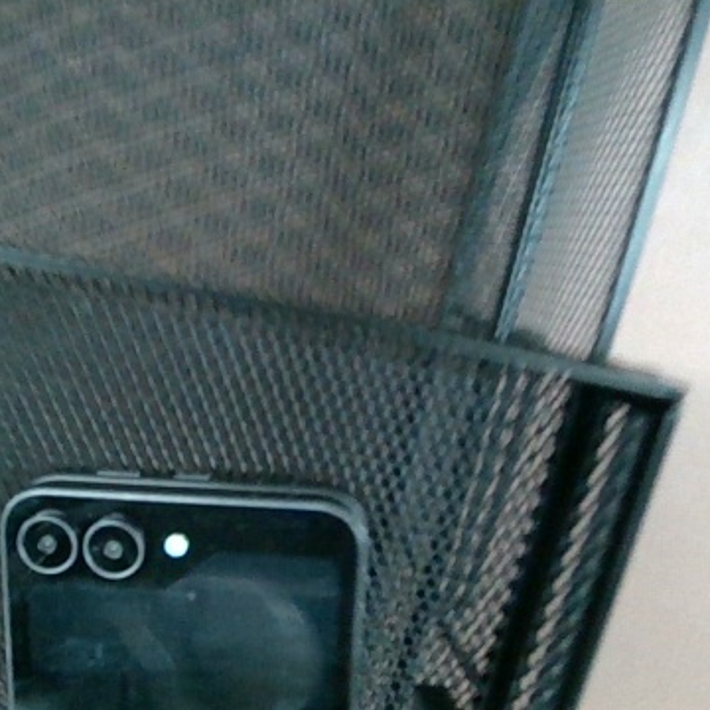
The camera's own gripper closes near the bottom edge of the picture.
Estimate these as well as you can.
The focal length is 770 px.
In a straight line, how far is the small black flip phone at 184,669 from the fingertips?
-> 1.0 cm
